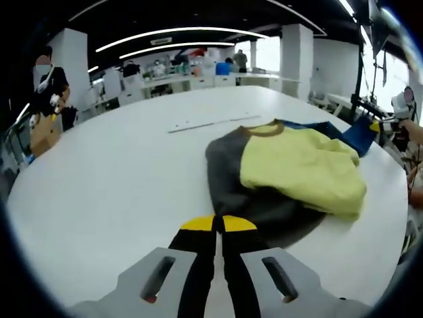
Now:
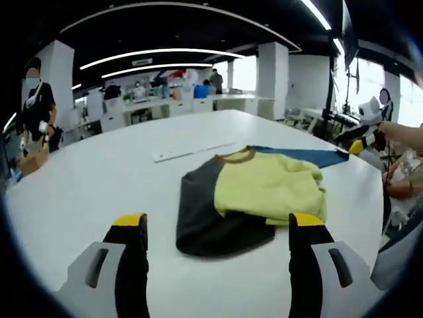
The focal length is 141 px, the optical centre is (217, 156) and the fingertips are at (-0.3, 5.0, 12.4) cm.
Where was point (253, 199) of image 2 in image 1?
[285, 178]
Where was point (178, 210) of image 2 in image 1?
[205, 183]
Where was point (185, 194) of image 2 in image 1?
[209, 166]
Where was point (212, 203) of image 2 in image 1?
[238, 177]
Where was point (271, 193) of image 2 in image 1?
[306, 171]
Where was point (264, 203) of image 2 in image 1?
[299, 182]
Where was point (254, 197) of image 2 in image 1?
[285, 173]
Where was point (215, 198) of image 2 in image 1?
[241, 171]
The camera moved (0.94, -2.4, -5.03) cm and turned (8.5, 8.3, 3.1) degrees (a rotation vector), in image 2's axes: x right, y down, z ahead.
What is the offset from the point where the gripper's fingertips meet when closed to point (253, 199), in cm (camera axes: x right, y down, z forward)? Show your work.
Same point in image 1: (285, 178)
Lens distortion: too large to triangulate
Depth by eye ≈ 25.4 cm
Right of the camera ≈ 6.9 cm
Down from the camera ≈ 8.2 cm
From the fingertips = (right, down, depth) − fingertips = (6.9, 8.2, 25.4) − (-0.3, 5.0, 12.4) = (7.2, 3.2, 13.0) cm
Would closing now pinch that exact spot? no
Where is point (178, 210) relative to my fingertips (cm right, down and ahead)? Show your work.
Same point in image 1: (205, 183)
Lens distortion: small
Corrected for the turn = (205, 183) rotated by (-8.5, -8.3, -3.1) degrees = (185, 208)
Disparity in x = 185 − 178 = 7 px, too small to triangulate
Depth by eye ≈ 24.3 cm
Right of the camera ≈ -7.3 cm
Down from the camera ≈ 10.0 cm
From the fingertips = (right, down, depth) − fingertips = (-7.3, 10.0, 24.3) − (-0.3, 5.0, 12.4) = (-7.0, 5.0, 11.9) cm
Would closing now pinch that exact spot? no
